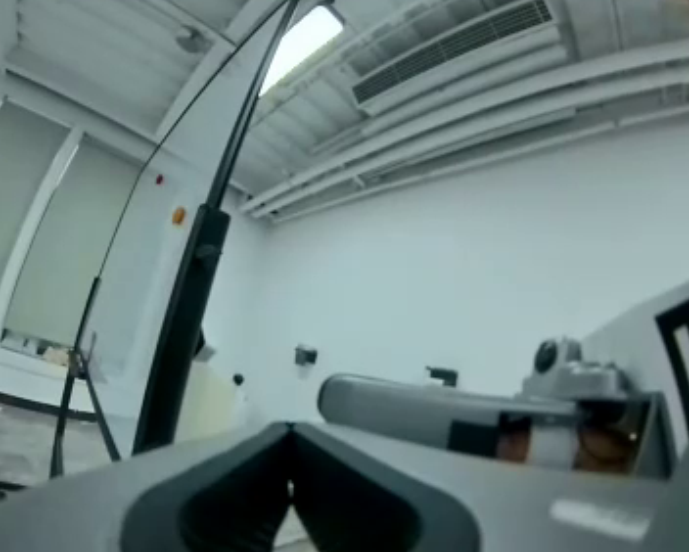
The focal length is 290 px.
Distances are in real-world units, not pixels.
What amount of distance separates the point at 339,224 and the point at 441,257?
961 mm

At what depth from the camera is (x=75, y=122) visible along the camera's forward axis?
5.536 feet

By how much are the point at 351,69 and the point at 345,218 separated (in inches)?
45.16

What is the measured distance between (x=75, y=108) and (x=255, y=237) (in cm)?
216.1

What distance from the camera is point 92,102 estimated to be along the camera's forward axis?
64.61 inches

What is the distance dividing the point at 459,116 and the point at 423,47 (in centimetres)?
42.6

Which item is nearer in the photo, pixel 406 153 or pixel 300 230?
pixel 406 153

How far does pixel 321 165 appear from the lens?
7.031 ft

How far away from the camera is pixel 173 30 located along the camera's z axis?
1318mm

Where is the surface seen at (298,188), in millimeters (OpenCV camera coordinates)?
(-387, -774, 2538)

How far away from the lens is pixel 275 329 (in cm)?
248.4

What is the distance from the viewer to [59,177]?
1.629m

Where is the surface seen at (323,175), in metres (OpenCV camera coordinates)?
(-0.152, -0.844, 2.416)

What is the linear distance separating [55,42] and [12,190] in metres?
1.216

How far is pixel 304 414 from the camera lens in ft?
6.510

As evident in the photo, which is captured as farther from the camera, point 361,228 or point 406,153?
point 361,228

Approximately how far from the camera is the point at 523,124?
5.364 ft

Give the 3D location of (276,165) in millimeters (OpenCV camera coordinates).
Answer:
(-611, -1063, 2666)

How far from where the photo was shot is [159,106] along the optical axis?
1935mm

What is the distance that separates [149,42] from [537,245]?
8.655ft
